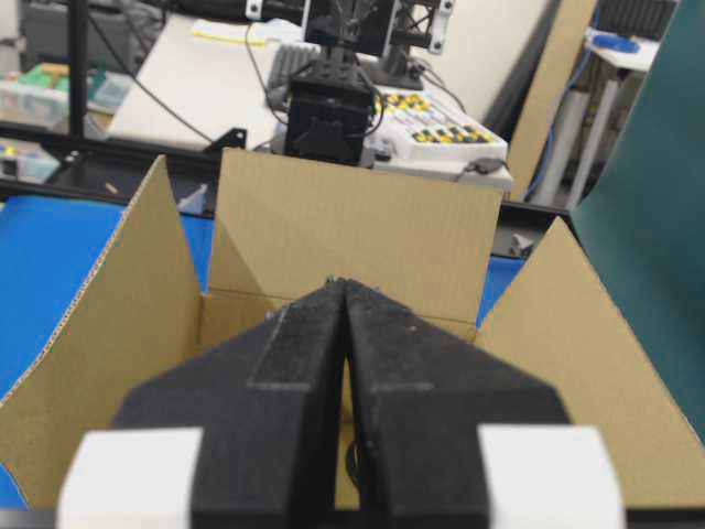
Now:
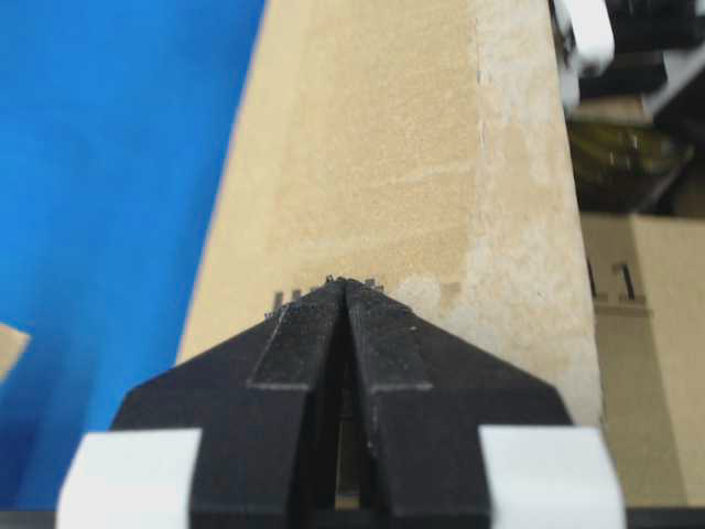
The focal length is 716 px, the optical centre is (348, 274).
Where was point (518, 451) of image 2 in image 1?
on the gripper
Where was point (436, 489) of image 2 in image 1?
on the gripper
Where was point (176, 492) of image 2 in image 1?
on the gripper
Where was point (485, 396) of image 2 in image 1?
on the gripper
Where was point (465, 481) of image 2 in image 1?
on the gripper
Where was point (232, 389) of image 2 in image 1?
on the gripper
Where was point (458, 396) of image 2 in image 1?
on the gripper
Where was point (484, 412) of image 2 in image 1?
on the gripper
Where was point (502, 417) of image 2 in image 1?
on the gripper
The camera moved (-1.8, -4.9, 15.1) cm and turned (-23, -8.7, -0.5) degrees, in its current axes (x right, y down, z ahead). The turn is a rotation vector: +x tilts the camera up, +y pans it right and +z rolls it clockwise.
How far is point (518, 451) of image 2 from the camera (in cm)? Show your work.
In image 1: it moves with the camera, so can't triangulate
Depth ≈ 8.0 cm
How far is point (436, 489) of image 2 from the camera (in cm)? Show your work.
In image 1: it moves with the camera, so can't triangulate
Depth ≈ 7.8 cm
